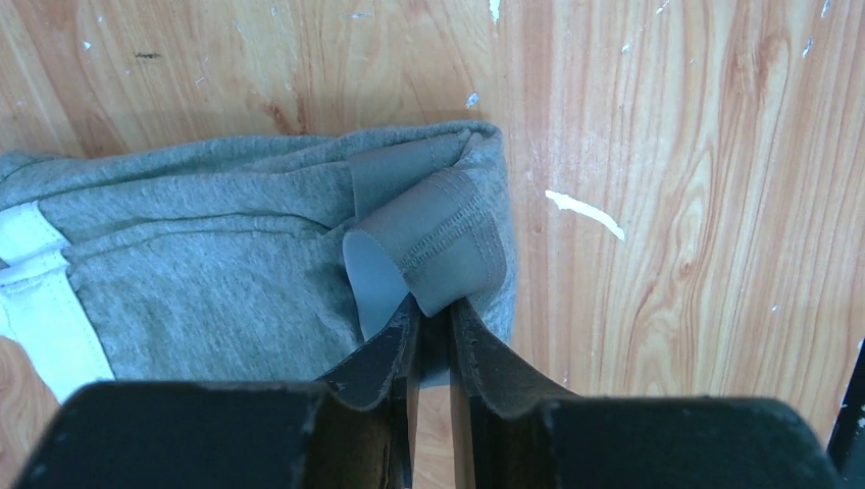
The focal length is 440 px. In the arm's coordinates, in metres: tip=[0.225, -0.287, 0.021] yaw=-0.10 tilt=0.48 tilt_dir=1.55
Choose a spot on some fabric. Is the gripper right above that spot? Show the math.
Fabric: at (250, 243)
Going straight down, the gripper lands at: (438, 281)
Gap right in the picture ≈ -0.059 m
Gap up in the picture ≈ 0.020 m
Picture right, in the arm's axes = (cos(yaw), sin(yaw)) = (cos(-0.10), sin(-0.10)) = (0.995, -0.100)
Picture up, in the arm's axes = (-sin(yaw), cos(yaw)) = (0.100, 0.995)
Move = gap right × picture right + gap up × picture up = -0.059 × (0.995, -0.100) + 0.020 × (0.100, 0.995) = (-0.057, 0.026) m
New position = tip + move = (0.225, -0.287) + (-0.057, 0.026) = (0.168, -0.261) m
Distance to move = √((-0.057)² + 0.026²) = 0.063 m
Lined up (within 0.02 m)? 0.063 ≥ 0.02, so no
